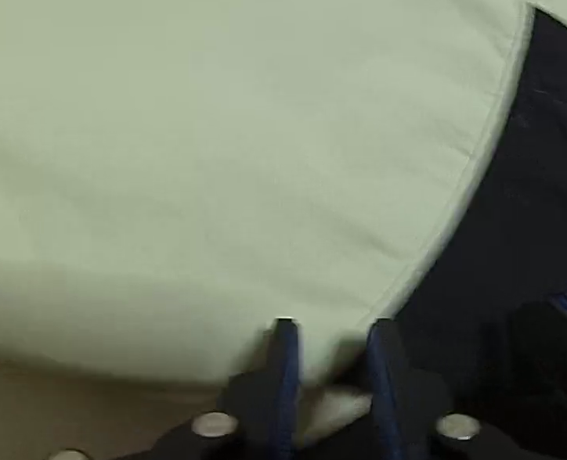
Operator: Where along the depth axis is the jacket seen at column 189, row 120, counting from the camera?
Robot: ~15.1 cm
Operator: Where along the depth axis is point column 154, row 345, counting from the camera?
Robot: ~13.6 cm
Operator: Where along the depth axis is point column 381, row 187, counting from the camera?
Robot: ~16.8 cm
